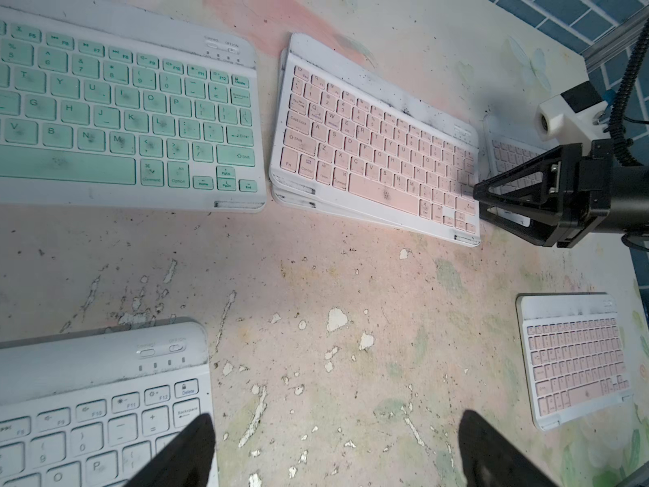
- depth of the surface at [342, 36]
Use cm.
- The camera sees the surface at [342, 36] at a depth of 29.8 centimetres.
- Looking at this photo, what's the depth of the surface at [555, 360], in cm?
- The surface at [555, 360] sits 33.0 centimetres from the camera.
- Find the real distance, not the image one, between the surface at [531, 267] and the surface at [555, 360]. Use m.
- The vector from the surface at [531, 267] to the surface at [555, 360] has a length of 0.115 metres.
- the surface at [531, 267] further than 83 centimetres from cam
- No.
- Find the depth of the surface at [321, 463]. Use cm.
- The camera is separated from the surface at [321, 463] by 20.8 centimetres.
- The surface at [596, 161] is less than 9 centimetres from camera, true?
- No.
